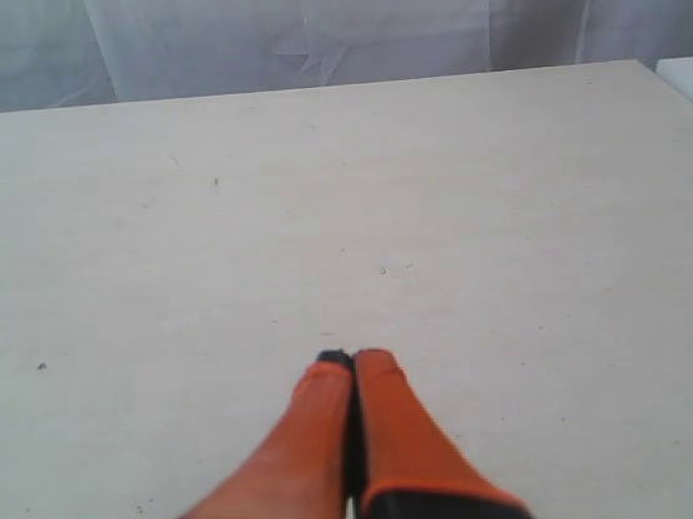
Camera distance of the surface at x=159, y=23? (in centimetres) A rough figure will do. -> 72
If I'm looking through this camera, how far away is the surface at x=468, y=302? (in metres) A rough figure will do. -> 0.38
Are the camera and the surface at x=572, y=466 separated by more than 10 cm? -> Yes
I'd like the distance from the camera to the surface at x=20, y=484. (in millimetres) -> 308
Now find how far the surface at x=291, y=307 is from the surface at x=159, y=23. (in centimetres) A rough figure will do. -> 48
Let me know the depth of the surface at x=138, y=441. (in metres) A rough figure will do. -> 0.32
